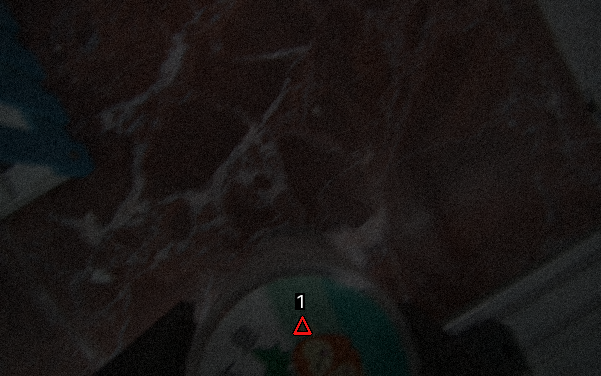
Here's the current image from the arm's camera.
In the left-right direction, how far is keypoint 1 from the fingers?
Right: 0.1 in.
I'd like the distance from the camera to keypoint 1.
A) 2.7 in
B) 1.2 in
A) 2.7 in
